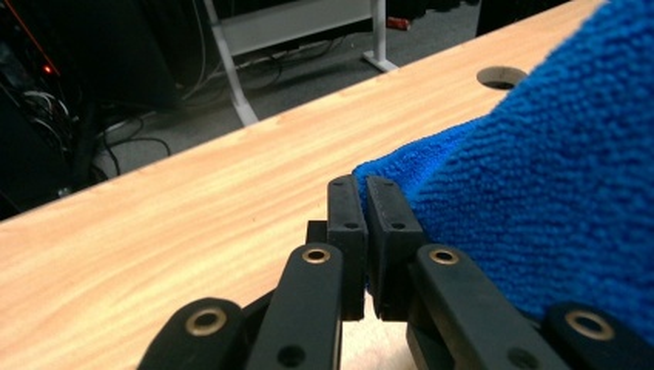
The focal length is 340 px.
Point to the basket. I don't see the basket anywhere in the frame.
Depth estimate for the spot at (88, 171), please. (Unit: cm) The spot at (88, 171) sits 126.2cm from the camera.
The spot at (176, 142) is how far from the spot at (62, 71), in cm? Measured point to point, the spot at (62, 71) and the spot at (176, 142) are 57.5cm apart.
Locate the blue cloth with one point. (542, 202)
